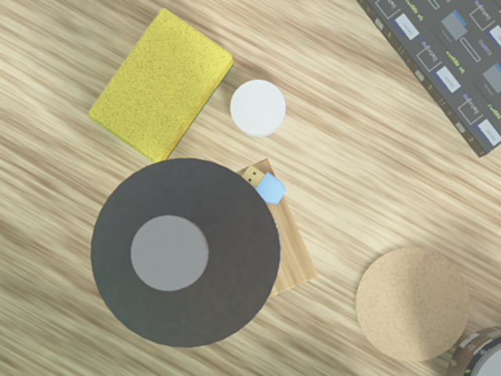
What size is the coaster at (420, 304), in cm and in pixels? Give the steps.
Actual size: about 8.9 cm
Opposite edges: (355, 304), (469, 304)
Size in the image = 469 - 355 = 114 px
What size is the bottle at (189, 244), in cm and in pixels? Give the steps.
Actual size: about 8.7 cm
Opposite edges: (136, 334), (233, 172)
Size in the image = sqrt((233 - 136)^2 + (334 - 172)^2) = 189 px
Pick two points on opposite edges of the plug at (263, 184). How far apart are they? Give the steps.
Actual size: about 2.9 cm
Opposite edges: (245, 171), (281, 197)
Size in the image = sqrt((281 - 245)^2 + (197 - 171)^2) = 44 px
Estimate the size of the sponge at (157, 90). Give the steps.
Actual size: about 10.3 cm
Opposite edges: (123, 141), (199, 32)
Size in the image = sqrt((199 - 123)^2 + (141 - 32)^2) = 133 px
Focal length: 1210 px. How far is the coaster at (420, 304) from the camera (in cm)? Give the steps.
Depth = focal length * actual size / size in the image = 1210 * 8.9 / 114 = 94.5 cm
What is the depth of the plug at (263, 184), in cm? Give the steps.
Depth = focal length * actual size / size in the image = 1210 * 2.9 / 44 = 79.8 cm
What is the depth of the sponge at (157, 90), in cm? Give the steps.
Depth = focal length * actual size / size in the image = 1210 * 10.3 / 133 = 93.7 cm
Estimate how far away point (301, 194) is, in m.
0.966
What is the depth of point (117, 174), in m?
0.971
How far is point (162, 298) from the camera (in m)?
0.514
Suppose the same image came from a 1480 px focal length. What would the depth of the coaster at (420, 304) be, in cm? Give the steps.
Depth = focal length * actual size / size in the image = 1480 * 8.9 / 114 = 115.5 cm
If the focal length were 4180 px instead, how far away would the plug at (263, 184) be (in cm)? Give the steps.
Depth = focal length * actual size / size in the image = 4180 * 2.9 / 44 = 275.5 cm
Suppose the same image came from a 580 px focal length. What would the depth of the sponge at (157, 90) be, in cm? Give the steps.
Depth = focal length * actual size / size in the image = 580 * 10.3 / 133 = 44.9 cm
